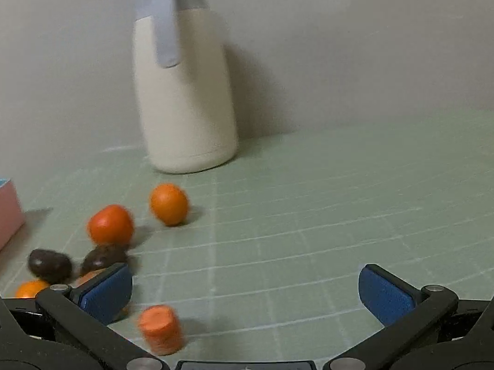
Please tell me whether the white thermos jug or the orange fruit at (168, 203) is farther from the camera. white thermos jug
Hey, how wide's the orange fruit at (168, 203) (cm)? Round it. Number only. 4
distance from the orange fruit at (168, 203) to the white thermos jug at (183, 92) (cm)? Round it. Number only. 16
